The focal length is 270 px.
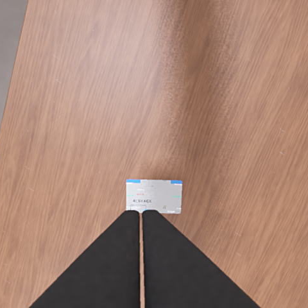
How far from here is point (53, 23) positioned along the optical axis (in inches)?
14.59

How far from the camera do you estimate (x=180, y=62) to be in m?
0.386

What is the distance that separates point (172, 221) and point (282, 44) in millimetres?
302

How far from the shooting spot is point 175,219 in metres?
0.430

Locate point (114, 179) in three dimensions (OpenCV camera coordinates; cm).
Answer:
(-6.3, 4.0, 41.5)

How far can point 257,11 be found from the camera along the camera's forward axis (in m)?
0.376

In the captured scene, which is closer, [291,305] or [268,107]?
[268,107]

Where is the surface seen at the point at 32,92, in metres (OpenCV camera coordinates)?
(-0.180, -0.091, 0.387)

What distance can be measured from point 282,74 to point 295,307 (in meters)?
0.379

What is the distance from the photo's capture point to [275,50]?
15.22 inches

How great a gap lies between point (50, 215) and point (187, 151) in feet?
0.789

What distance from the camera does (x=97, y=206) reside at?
0.422 meters

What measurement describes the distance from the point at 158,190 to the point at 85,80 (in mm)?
198

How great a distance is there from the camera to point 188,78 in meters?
0.390

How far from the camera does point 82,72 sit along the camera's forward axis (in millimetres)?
384
